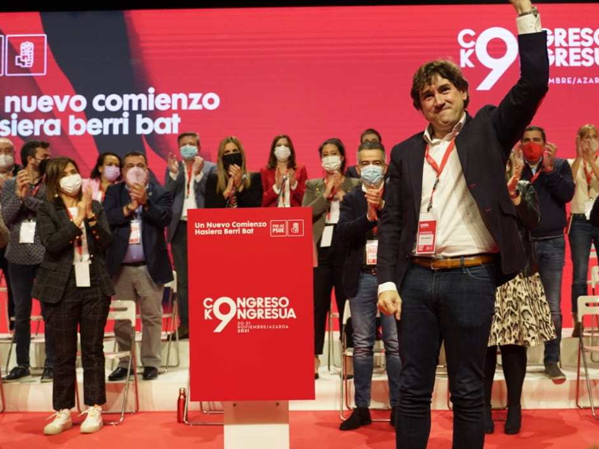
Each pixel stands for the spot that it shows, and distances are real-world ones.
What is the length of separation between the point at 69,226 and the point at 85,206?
0.51 feet

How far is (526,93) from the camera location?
233cm

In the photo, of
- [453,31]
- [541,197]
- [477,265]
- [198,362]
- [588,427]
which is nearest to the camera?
[477,265]

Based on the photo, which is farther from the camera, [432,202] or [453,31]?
[453,31]

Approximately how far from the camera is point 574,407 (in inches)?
181

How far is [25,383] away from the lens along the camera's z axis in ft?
16.6

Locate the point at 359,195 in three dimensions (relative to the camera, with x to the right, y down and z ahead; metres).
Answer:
(0.35, -0.17, 4.09)

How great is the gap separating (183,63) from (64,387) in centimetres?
372

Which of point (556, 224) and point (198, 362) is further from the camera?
point (556, 224)

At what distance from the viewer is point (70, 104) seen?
710 centimetres

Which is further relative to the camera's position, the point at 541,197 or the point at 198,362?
the point at 541,197

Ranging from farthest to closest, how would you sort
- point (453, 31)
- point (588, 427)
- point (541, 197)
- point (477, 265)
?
point (453, 31) > point (541, 197) > point (588, 427) > point (477, 265)

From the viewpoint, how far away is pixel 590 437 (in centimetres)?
385

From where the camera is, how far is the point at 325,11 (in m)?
6.96

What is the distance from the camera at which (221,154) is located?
5.45 metres

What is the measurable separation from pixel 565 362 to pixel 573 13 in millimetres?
3497

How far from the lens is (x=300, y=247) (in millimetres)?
2991

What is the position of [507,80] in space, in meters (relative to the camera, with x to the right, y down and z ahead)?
(2.06, -1.42, 6.77)

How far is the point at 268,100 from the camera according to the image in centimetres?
700

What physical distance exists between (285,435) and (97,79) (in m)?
5.08

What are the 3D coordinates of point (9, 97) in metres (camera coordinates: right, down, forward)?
(-2.83, -1.24, 7.13)

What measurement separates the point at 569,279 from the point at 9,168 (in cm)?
505

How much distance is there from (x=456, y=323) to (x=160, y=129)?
16.8 feet
